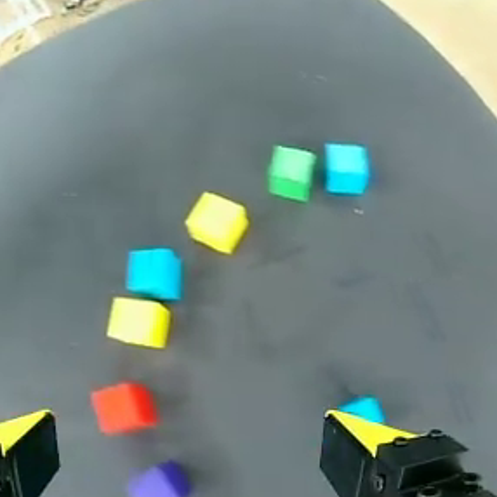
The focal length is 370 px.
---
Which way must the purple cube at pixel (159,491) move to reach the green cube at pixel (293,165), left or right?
right
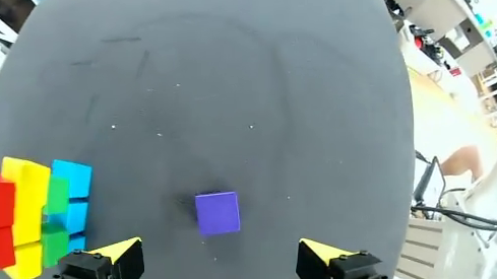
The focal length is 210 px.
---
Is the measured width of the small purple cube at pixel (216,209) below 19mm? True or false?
false
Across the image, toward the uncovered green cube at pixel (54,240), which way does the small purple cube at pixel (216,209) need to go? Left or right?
left
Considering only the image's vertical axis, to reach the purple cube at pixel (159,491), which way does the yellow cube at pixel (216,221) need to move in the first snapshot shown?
down
